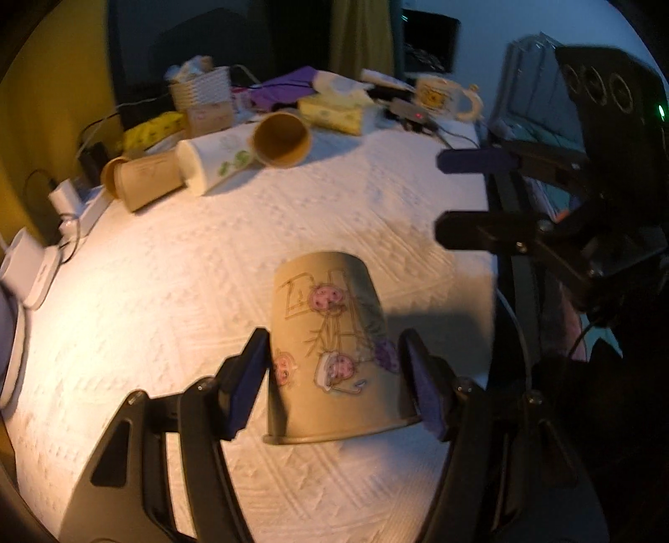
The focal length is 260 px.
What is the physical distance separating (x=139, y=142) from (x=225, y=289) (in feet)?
1.183

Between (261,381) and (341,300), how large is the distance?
4.8 cm

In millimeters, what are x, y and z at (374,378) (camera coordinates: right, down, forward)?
(14, 37, 83)

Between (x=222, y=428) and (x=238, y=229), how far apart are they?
0.675 ft

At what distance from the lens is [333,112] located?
0.335 m

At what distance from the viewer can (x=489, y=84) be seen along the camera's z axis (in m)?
1.345

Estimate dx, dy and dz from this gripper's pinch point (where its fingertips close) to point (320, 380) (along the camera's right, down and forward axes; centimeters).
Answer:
(-0.4, 0.2, -4.9)

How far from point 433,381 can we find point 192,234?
250 mm

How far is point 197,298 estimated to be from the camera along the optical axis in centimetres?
18.9

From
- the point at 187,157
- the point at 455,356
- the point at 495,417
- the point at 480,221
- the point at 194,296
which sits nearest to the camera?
the point at 495,417

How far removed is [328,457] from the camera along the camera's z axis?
0.124m

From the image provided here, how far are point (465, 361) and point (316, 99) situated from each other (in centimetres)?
40.9

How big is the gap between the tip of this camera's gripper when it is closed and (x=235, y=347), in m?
0.080

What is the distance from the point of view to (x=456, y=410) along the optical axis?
0.066 meters

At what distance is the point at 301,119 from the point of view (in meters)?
0.253

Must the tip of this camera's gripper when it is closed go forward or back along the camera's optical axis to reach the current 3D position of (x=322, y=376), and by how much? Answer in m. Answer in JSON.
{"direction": "back", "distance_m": 0.048}

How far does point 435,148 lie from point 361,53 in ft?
2.792

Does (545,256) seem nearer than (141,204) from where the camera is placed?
Yes

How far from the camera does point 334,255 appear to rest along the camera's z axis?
0.120 meters

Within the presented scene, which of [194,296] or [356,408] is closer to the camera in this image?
[356,408]

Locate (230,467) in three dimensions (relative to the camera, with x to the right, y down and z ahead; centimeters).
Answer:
(-6.4, 12.2, 11.5)

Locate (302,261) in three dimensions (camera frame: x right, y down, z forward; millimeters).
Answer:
(-14, -5, 120)

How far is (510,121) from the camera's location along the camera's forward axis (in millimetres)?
1413

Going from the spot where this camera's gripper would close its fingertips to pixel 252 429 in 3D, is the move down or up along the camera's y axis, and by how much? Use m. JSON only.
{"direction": "down", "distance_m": 0.064}

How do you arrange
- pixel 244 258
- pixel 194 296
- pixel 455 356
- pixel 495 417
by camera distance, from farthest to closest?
pixel 244 258 > pixel 194 296 > pixel 455 356 > pixel 495 417

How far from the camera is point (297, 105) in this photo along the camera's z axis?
1.387 ft

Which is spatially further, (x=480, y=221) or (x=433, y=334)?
(x=433, y=334)
